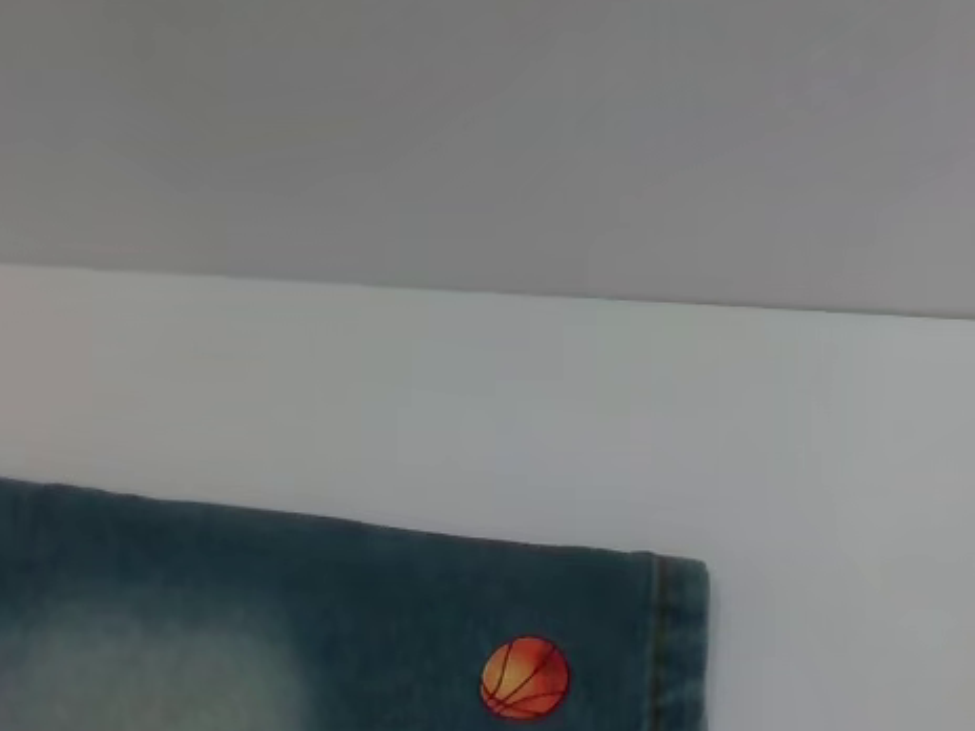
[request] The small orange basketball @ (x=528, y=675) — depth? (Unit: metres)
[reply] Roughly 0.382m.
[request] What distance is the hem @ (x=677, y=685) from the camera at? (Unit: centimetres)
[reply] It's roughly 37.9cm from the lens.
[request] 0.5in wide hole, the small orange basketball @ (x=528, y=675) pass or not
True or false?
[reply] False
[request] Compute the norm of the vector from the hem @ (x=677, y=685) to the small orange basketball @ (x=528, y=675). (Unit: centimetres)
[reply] I'd say 4.5cm.
